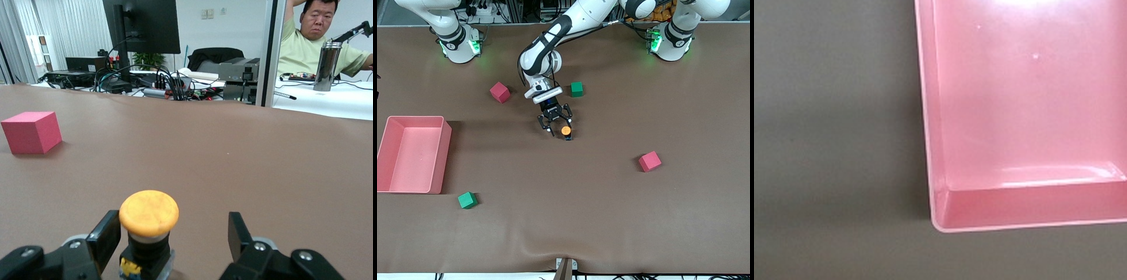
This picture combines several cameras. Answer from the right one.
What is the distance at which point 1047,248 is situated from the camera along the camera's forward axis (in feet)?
2.066

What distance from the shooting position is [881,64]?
0.589 m

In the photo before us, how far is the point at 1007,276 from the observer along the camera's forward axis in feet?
2.103

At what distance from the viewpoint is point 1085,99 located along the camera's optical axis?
1.919ft

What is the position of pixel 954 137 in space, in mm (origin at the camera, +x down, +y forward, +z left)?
(-3, 605, -17)

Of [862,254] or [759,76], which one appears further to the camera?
[862,254]

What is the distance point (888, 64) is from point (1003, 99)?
0.135 meters

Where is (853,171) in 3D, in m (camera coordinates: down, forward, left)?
(0.037, 0.619, 0.102)

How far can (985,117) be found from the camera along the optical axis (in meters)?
0.598

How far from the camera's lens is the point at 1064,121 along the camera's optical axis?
0.592 metres

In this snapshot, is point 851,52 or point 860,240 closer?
point 851,52

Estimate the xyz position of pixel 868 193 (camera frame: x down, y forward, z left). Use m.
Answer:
(0.064, 0.625, 0.085)

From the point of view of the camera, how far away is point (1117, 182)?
601 mm

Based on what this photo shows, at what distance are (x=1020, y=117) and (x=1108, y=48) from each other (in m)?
0.123

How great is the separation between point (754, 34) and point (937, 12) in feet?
0.670

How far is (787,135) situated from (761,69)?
0.262 ft

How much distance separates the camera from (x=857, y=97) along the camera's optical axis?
23.60 inches

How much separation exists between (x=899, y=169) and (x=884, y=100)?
3.26 inches

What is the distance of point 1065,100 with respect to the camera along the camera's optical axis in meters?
0.587

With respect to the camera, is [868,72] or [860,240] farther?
[860,240]

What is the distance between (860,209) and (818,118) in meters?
0.118
